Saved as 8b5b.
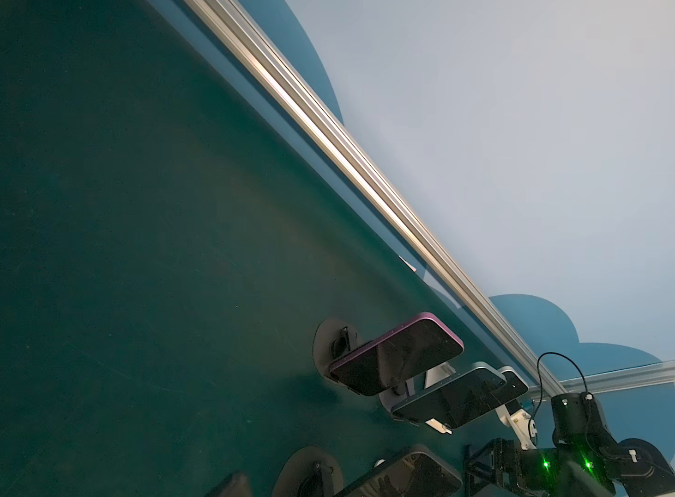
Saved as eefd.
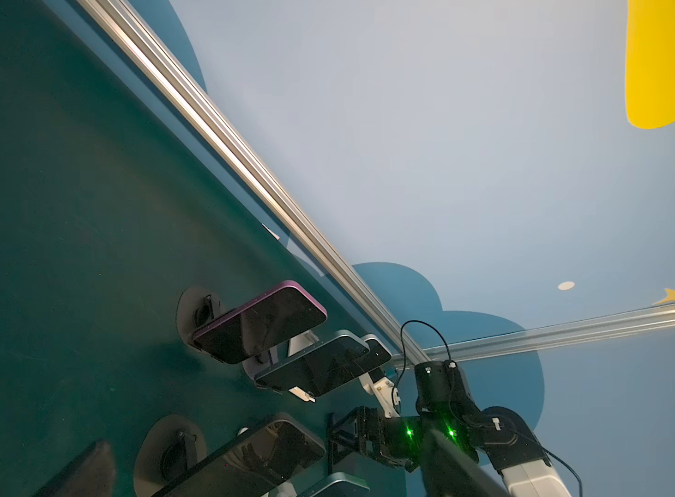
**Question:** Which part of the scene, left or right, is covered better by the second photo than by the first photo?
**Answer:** right

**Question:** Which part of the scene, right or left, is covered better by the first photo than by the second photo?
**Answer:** left

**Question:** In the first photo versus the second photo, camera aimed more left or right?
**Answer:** left

